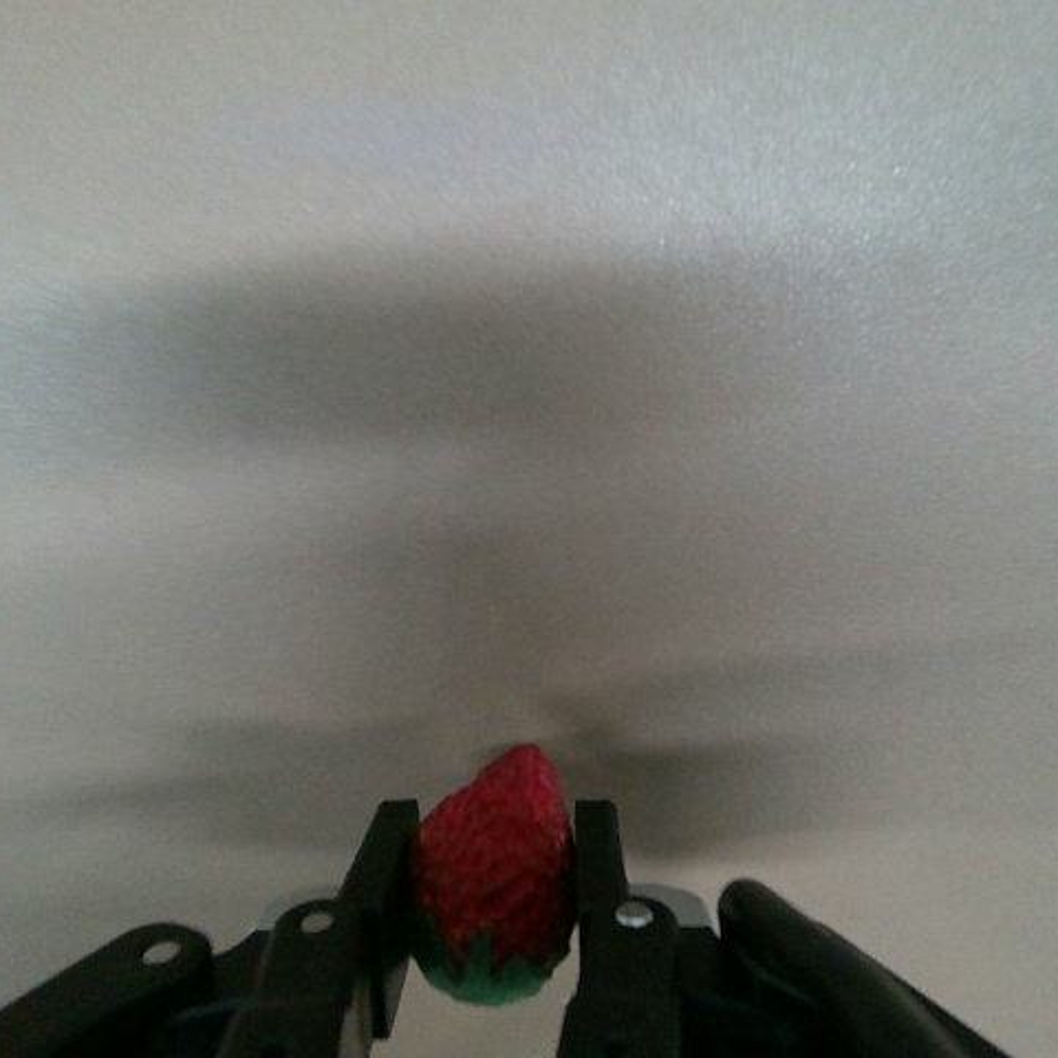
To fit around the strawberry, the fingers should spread twenty-six millimetres.
